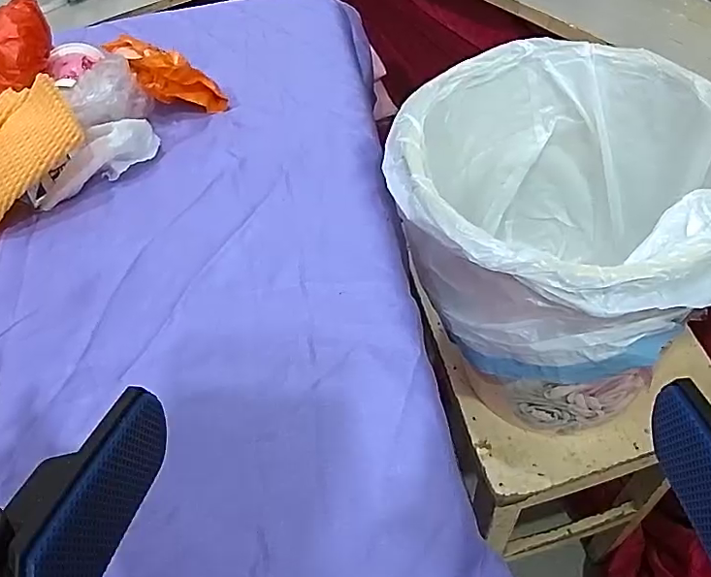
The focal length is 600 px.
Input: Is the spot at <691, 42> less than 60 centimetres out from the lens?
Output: yep
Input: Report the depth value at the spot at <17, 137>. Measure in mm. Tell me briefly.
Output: The estimated depth of the spot at <17, 137> from the camera is 368 millimetres.
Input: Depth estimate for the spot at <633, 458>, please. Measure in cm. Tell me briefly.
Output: The camera sees the spot at <633, 458> at a depth of 48.5 centimetres.
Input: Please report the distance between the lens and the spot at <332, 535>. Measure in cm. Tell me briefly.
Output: From where the picture was taken, the spot at <332, 535> is about 25.1 centimetres away.
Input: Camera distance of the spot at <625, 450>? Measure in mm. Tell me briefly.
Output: The spot at <625, 450> lies at roughly 490 millimetres from the camera.
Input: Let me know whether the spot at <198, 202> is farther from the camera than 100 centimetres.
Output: nope
